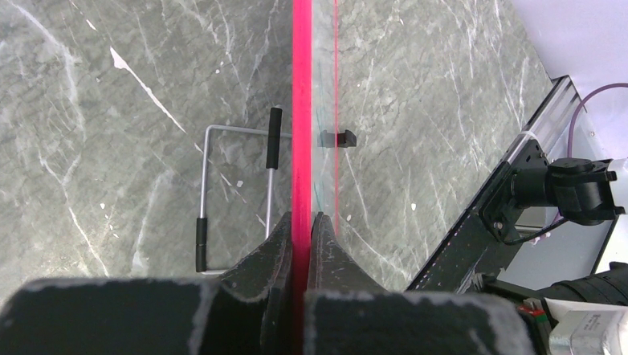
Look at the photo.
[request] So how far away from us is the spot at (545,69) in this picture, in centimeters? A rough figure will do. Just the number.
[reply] 69
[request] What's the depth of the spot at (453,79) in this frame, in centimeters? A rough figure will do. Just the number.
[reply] 53
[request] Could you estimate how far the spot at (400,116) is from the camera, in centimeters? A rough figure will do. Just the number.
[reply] 48
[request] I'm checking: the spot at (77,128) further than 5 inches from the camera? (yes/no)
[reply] yes
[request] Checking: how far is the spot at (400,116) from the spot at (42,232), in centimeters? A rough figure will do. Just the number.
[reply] 42
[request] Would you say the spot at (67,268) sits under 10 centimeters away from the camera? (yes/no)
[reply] no
